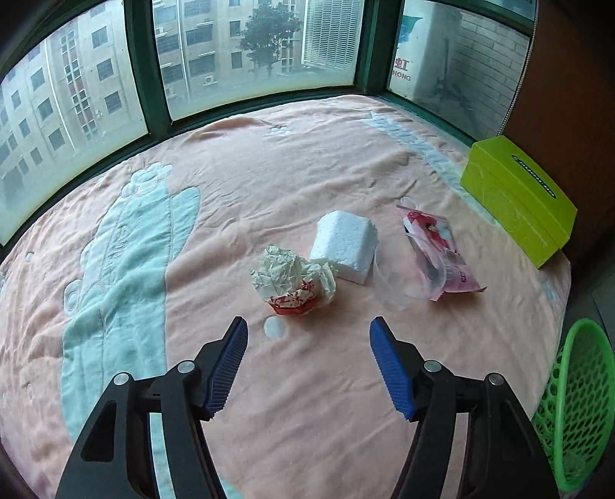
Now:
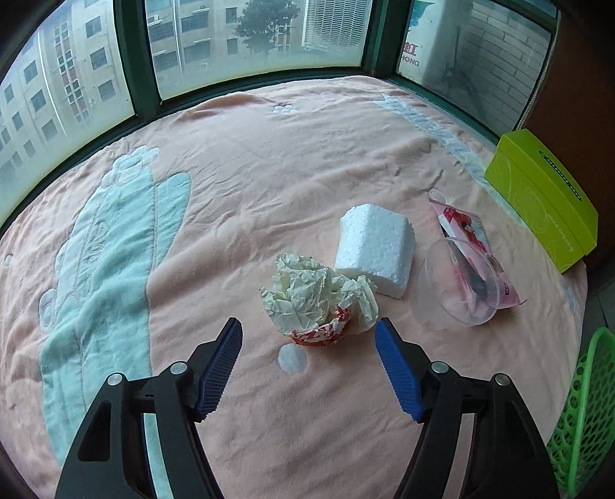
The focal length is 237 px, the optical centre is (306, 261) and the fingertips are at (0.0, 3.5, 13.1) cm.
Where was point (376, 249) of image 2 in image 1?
[341, 244]
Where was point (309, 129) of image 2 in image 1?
[299, 149]
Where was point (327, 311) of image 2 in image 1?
[296, 284]
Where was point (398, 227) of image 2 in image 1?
[361, 227]
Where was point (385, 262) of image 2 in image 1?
[348, 253]
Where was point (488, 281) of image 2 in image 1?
[440, 269]
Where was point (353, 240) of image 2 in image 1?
[323, 238]
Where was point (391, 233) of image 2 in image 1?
[354, 232]
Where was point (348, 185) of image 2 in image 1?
[328, 196]
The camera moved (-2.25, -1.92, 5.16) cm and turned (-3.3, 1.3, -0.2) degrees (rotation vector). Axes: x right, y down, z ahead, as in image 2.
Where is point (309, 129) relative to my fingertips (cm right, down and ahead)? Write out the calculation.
Same point in image 1: (299, 149)
Lens distortion: too large to triangulate
Depth ≈ 28.9 cm
Right of the camera ≈ 0.3 cm
Down from the camera ≈ -18.0 cm
Offset = (right, down, depth) - fingertips = (0.3, -18.0, 28.9) - (0.0, 3.5, 13.1) = (0.3, -21.5, 15.8) cm
If I closed now, would that point be between the fingertips? no
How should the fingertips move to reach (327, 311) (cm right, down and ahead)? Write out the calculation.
Same point in image 1: (296, 284)
Lens distortion: small
Corrected for the turn = (296, 284) rotated by (3.3, -1.3, 0.2) degrees = (291, 270)
Parallax in y = 270 - 311 = -41 px
Pixels from centre = 270 - 261 = 9 px
Depth = (focal length · move down - pixels from centre · move ahead) / parallax = (237 · (-1.92) - 9 · 5.16) / (-41) = (-455.04 - 46.44) / (-41) = -501.48 / (-41) = 12.2 cm
Right of the camera = (x - centre x) · depth / focal length = (327 - 306) · 12.2 / 237 = 1.1 cm
Down from the camera = (y - centre y) · depth / focal length = (311 - 261) · 12.2 / 237 = 2.6 cm
Offset = (right, down, depth) - fingertips = (1.1, 2.6, 12.2) - (0.0, 3.5, 13.1) = (1.1, -0.9, -0.9) cm
If I closed now, would that point be between the fingertips? maybe
